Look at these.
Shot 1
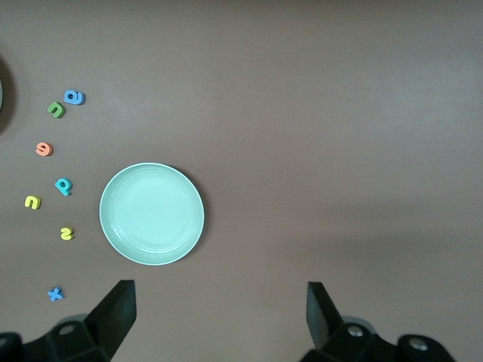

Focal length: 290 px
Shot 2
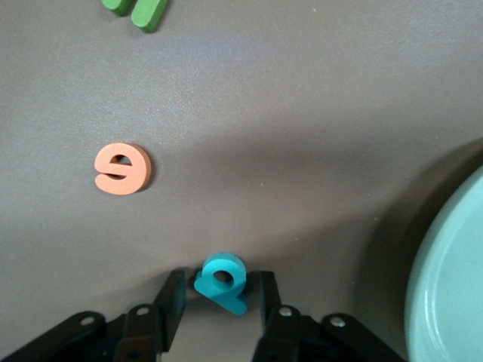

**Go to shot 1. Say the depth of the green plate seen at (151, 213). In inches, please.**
22.4 inches

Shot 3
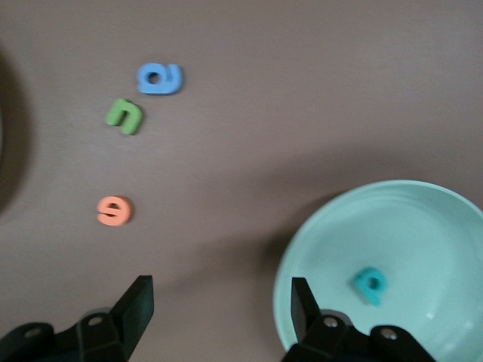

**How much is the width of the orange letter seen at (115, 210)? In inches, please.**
1.1 inches

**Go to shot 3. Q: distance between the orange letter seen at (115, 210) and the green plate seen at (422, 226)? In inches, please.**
10.5 inches

